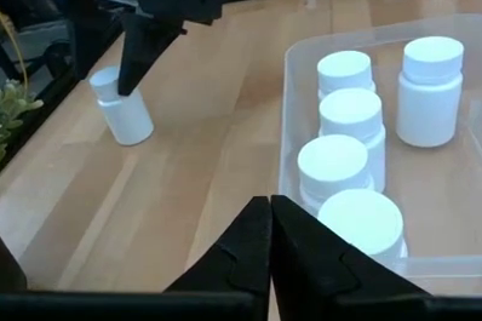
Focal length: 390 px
1. Sanity check: how long is the bottle at <431, 74> really? No need to be exact. Tell me briefly.
From one end to the other, the bottle at <431, 74> is roughly 8 centimeters.
2. From where this photo was taken, how far away is the bottle at <431, 74>? No need to be exact. Tell me briefly.
From where the picture was taken, the bottle at <431, 74> is about 26 centimeters away.
